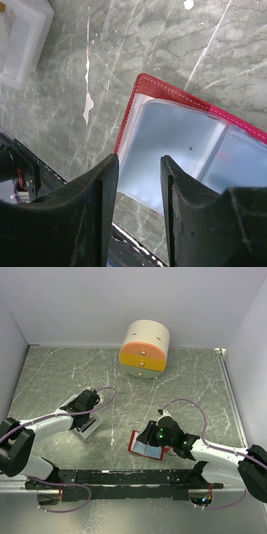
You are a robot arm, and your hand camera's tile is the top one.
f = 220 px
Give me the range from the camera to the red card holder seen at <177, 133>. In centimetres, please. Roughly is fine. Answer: 15cm
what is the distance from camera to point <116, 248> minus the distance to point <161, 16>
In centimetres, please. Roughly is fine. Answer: 10cm
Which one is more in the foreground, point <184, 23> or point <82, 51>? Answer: point <184, 23>
